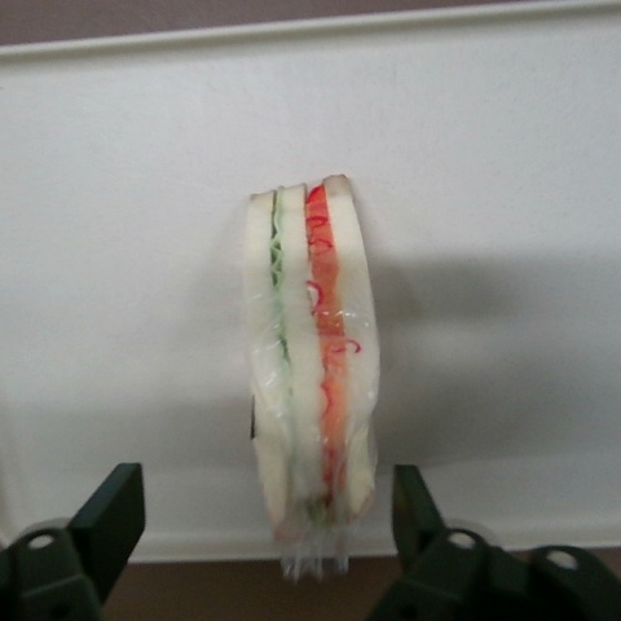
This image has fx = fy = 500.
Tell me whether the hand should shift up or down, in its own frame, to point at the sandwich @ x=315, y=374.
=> Up.
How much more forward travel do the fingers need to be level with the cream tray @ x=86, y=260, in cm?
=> 9.6 cm.
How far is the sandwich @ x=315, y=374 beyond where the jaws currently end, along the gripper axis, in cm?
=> 2.3 cm.
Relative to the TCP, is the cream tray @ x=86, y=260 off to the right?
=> Nope.
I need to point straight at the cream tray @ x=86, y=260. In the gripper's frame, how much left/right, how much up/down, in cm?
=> Left: 9.7 cm, up: 6.5 cm.
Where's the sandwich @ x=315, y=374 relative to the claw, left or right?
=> Right.
